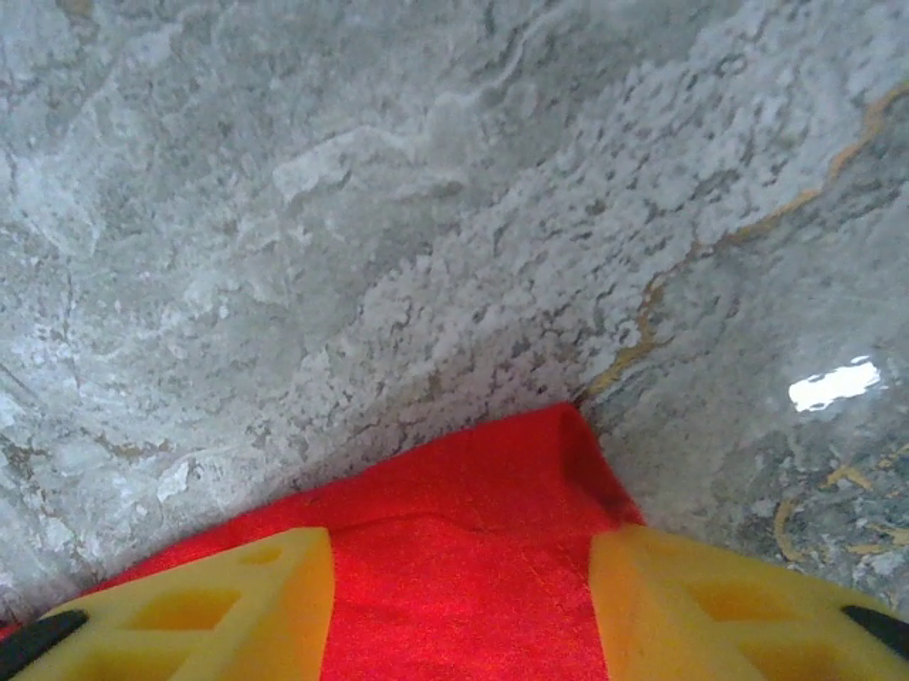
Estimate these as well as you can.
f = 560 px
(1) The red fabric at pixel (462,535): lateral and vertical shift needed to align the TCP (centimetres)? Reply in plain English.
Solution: In the wrist camera view, aligning the jaws with the red fabric at pixel (462,535) takes a move of 0.0 cm left and 0.2 cm up.
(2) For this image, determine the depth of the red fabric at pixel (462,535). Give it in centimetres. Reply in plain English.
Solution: The photo places the red fabric at pixel (462,535) at a depth of 9.3 cm.
